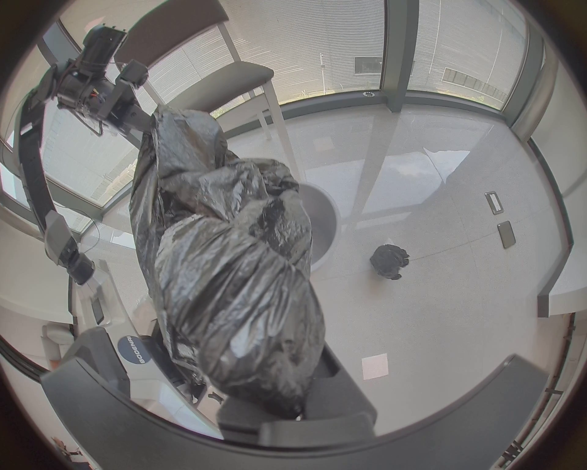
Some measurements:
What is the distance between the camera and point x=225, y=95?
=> 0.247 m from the camera.
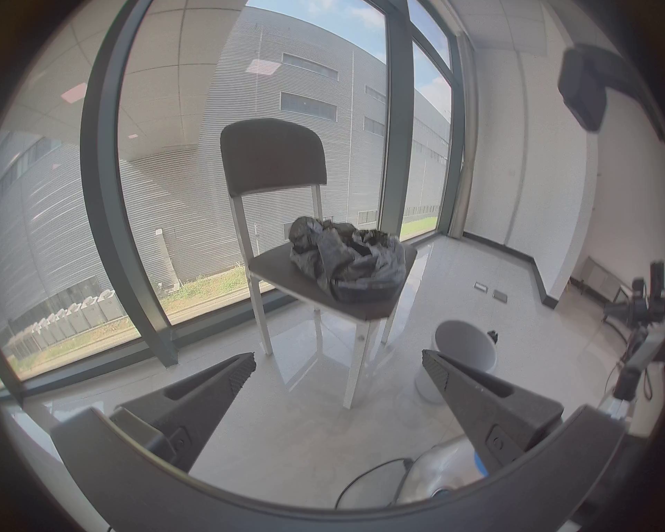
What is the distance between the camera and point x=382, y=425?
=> 0.434 m from the camera.
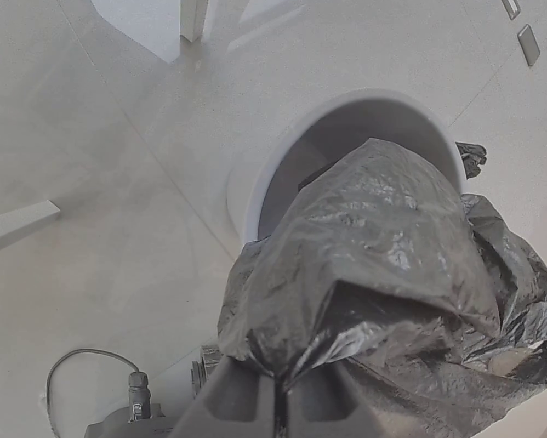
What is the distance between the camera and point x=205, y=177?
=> 0.408 m from the camera.
